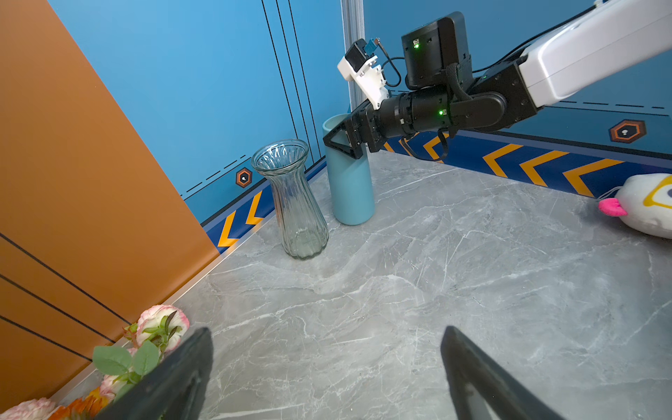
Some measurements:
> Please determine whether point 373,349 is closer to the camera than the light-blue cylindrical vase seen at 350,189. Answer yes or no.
Yes
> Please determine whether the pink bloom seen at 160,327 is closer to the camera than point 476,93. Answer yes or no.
No
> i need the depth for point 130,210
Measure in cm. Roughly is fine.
42
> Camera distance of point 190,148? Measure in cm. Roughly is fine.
46
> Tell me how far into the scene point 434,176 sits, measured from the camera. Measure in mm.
623
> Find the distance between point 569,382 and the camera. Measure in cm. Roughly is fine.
29
